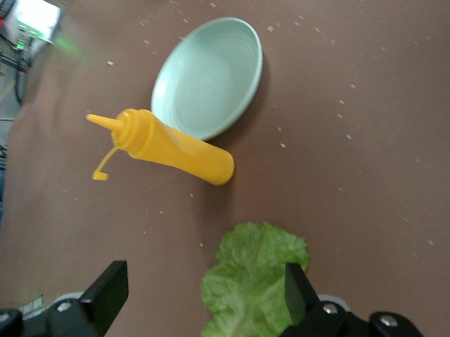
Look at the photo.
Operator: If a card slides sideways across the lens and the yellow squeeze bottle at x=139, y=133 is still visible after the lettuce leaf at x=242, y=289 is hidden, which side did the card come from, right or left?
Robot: right
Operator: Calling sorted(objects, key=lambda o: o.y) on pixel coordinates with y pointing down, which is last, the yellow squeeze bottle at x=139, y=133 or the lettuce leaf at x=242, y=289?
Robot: the lettuce leaf
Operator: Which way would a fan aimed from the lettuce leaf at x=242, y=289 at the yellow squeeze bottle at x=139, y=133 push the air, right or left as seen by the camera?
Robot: left
